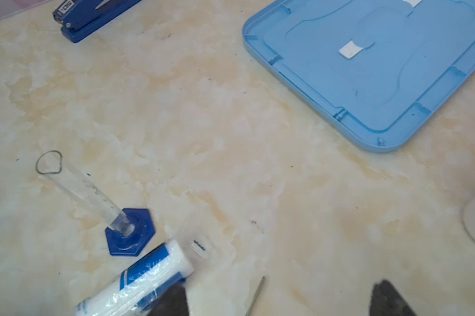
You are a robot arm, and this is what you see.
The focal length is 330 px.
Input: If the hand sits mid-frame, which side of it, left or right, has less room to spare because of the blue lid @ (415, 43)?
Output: Right
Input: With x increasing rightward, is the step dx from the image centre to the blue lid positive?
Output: Yes
